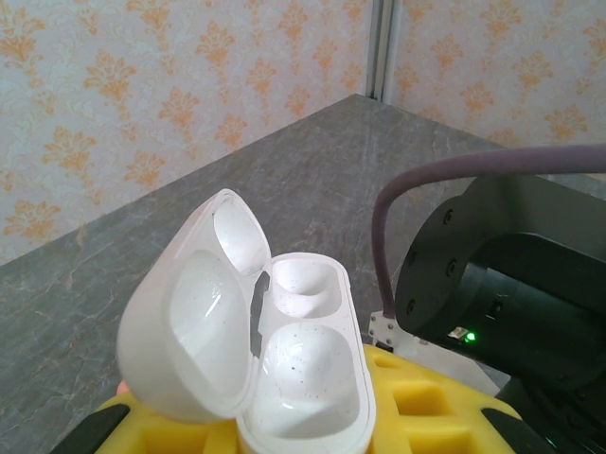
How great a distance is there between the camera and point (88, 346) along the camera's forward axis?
0.345 m

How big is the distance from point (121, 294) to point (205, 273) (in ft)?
1.195

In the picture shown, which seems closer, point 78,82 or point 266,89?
point 78,82

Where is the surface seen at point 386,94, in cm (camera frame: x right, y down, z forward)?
(17.9, -27.2, 75.4)

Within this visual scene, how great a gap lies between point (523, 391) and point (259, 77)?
52.4 centimetres

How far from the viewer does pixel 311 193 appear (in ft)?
1.663

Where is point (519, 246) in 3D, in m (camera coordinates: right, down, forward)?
(0.064, 0.005, 0.107)

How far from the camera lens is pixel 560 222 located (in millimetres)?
110

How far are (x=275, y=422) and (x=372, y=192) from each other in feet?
1.500

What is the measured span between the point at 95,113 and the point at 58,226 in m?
0.147

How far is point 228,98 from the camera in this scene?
21.29 inches

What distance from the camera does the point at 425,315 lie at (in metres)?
0.131

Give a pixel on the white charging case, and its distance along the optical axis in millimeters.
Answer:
(303, 378), 72 millimeters

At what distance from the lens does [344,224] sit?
45.7 centimetres

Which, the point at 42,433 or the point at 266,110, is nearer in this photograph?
the point at 42,433

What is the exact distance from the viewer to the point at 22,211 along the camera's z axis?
1.365 ft

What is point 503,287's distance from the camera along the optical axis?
117 millimetres

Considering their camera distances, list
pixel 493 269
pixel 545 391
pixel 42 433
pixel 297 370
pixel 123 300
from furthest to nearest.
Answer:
pixel 123 300
pixel 42 433
pixel 545 391
pixel 493 269
pixel 297 370
